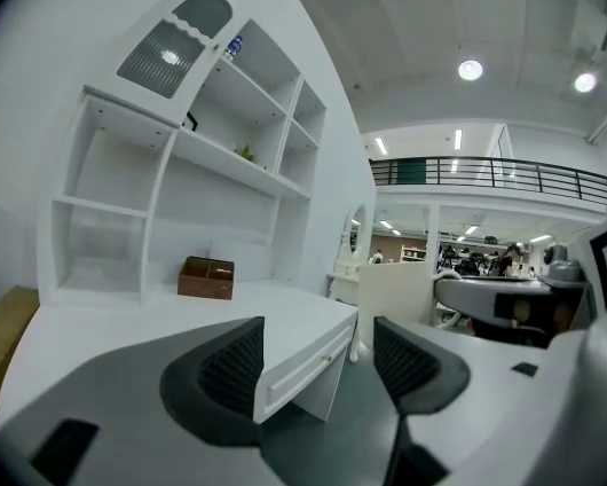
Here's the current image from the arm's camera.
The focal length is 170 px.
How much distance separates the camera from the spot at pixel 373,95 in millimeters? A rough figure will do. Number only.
3809

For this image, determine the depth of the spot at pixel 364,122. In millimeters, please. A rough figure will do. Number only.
4126

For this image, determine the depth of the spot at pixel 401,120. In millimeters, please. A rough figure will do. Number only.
3613

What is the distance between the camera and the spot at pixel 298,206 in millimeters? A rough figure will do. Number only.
982

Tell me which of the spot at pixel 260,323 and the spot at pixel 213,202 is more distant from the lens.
spot at pixel 213,202

